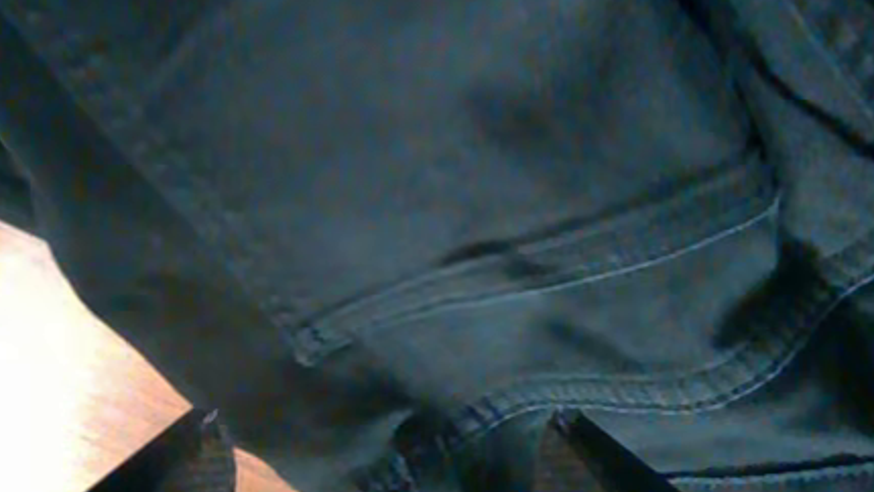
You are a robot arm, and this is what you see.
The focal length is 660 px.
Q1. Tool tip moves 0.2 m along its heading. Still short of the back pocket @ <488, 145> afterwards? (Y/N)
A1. N

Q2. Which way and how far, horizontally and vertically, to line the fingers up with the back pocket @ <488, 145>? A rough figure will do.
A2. 0.03 m to the right, 0.00 m up

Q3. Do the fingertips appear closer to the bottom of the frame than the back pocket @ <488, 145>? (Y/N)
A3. Y

